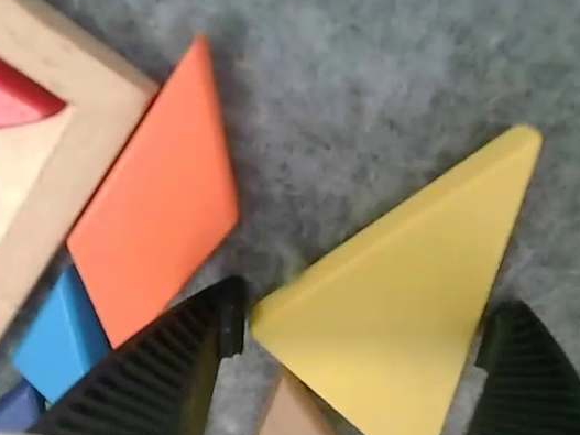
How far are the orange parallelogram located at x=157, y=217 and the blue triangle located at x=58, y=337 from each other (meters)?
Best guess: 0.040 metres.
What's the distance from my viewpoint to the blue triangle located at x=58, y=337 (meters)?
Its depth is about 0.111 metres.
How far is the yellow triangle located at x=409, y=312 to the spot at pixel x=205, y=397 (meters)?
I'd say 0.047 metres.
Less than 0.043 metres from the camera: is that where the orange parallelogram located at x=157, y=217 is? (Y/N)
N
how about the spot at pixel x=255, y=243, is it farther than 0.061 metres from the camera
(Y/N)
Y
What is the direct line distance between the spot at pixel x=286, y=240 and the spot at pixel x=369, y=373 (meters)?
Just about 0.038 metres.
Estimate depth: the spot at pixel x=47, y=281. Answer in meters.
Estimated at 0.115 metres.
